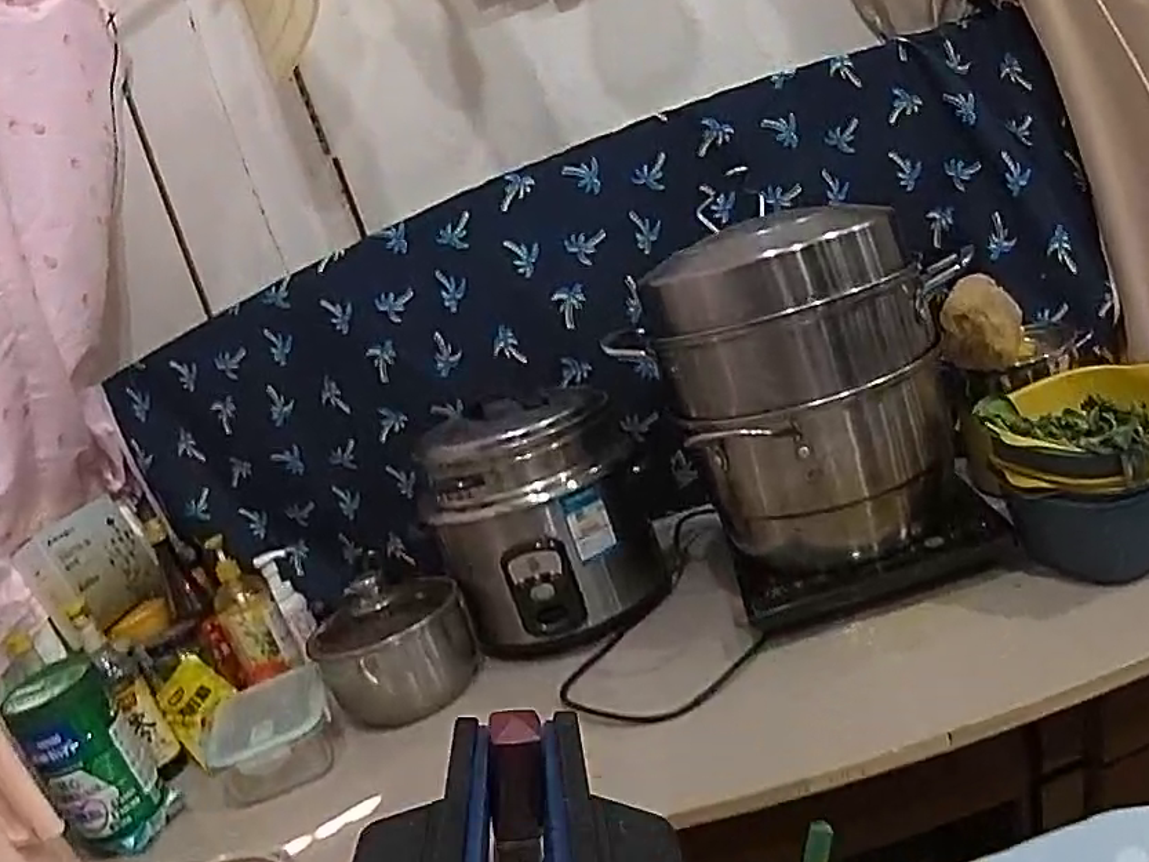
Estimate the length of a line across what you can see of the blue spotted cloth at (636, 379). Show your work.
Actual size ≈ 50.6 cm
Edges: (550, 161), (686, 504)
Size in the image = √((686 − 550)² + (504 − 161)²) = 369 px
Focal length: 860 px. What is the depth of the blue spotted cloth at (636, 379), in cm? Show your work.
Depth = focal length × actual size ÷ size in the image = 860 × 50.6 ÷ 369 = 117.9 cm
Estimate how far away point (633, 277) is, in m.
1.07
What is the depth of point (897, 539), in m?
0.78
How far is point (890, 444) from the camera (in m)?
0.74
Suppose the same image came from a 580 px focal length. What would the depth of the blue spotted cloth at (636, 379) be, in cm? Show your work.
Depth = focal length × actual size ÷ size in the image = 580 × 50.6 ÷ 369 = 79.5 cm
